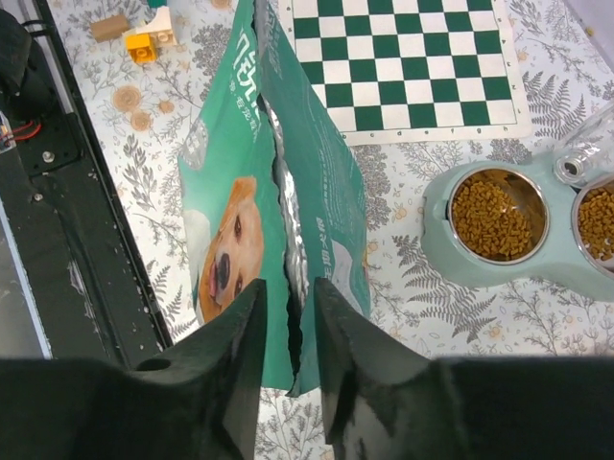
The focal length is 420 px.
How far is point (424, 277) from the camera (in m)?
0.514
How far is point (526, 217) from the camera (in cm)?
50.4
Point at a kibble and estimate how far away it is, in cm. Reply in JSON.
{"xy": [609, 216], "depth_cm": 51.0}
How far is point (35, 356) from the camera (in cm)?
48.2
